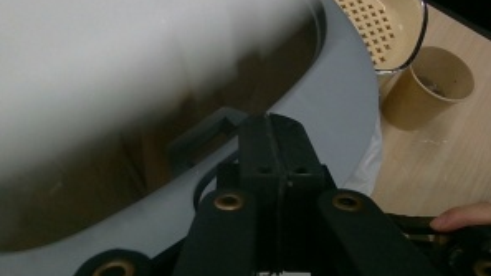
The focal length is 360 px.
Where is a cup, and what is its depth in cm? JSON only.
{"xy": [440, 85], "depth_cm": 40.9}
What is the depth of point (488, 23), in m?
1.058
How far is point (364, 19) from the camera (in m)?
0.366
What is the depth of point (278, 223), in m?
0.077
